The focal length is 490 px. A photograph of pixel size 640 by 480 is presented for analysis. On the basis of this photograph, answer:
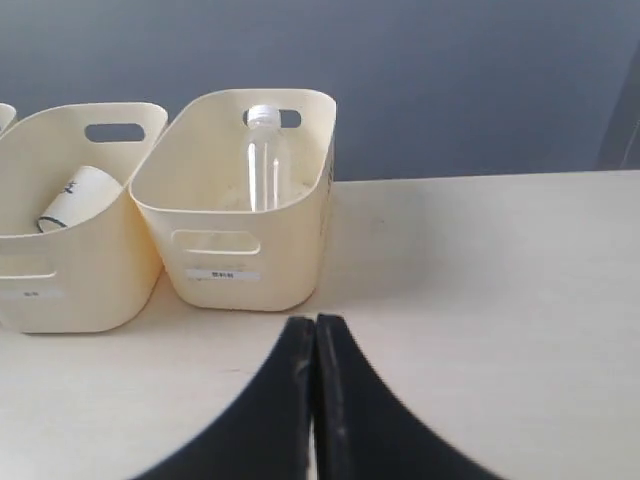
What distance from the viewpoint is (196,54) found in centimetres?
89.8

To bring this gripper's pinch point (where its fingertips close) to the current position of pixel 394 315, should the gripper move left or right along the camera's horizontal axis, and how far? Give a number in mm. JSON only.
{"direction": "right", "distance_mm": 76}

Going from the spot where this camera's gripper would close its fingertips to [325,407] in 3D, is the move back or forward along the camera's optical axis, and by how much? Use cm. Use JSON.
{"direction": "back", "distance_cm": 3.5}

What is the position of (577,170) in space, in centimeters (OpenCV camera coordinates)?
(52.8, -10.0, 101.5)

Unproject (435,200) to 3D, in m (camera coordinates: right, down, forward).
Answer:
(0.151, -0.024, 0.638)

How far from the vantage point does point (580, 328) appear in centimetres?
46.6

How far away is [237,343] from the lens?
0.479m

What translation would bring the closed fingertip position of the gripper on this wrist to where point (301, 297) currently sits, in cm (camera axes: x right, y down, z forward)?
(-1.7, 4.8, 38.2)

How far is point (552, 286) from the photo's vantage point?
51.0cm

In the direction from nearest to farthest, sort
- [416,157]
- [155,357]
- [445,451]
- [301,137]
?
[445,451] → [155,357] → [301,137] → [416,157]

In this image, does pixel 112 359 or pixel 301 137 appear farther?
pixel 301 137

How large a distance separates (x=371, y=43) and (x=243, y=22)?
225mm

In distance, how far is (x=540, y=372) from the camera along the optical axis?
17.03 inches

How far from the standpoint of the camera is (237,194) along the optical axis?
67.0cm

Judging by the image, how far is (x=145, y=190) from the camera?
18.68 inches

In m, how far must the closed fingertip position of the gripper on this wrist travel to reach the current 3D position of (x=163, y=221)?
0.334

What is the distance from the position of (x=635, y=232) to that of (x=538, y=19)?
0.439m

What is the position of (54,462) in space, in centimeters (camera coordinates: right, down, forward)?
(-21.2, 19.5, 39.9)

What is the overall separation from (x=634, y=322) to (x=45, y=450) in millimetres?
531

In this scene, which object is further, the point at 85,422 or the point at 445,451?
the point at 85,422

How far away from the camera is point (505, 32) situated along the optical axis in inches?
33.35

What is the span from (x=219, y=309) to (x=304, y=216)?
15.5cm

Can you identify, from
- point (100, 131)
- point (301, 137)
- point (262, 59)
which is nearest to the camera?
point (301, 137)

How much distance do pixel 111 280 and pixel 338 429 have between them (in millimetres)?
440

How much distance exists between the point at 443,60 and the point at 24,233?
70.6 centimetres

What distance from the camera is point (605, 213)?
1.955ft

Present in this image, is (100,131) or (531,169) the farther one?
(531,169)
